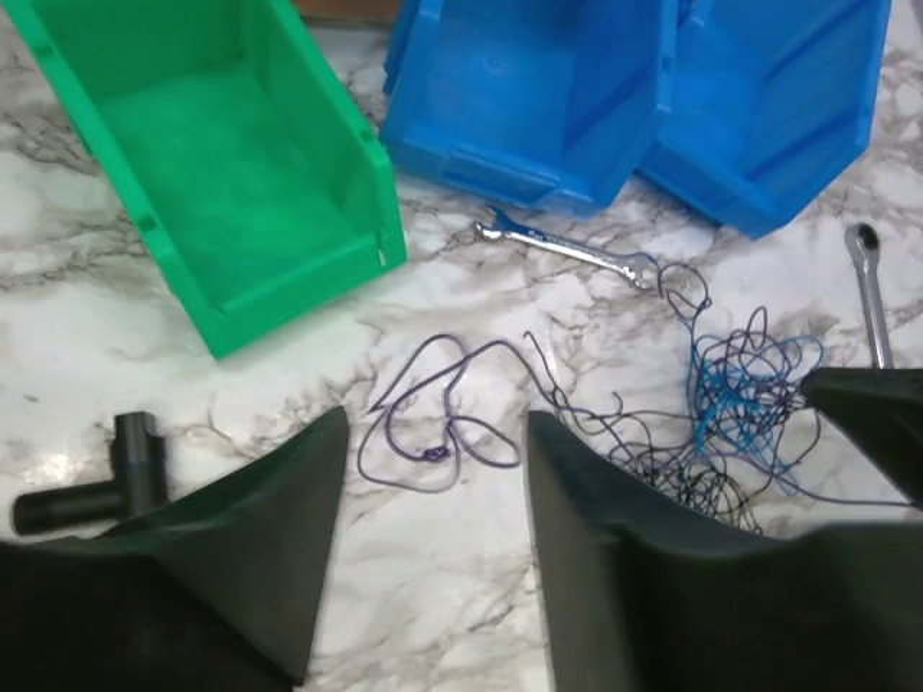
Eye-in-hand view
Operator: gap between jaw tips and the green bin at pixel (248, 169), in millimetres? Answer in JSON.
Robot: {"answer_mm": 263}
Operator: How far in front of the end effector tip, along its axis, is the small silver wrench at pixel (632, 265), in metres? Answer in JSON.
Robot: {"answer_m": 0.240}
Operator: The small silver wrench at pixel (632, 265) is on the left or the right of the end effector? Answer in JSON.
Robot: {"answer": "right"}
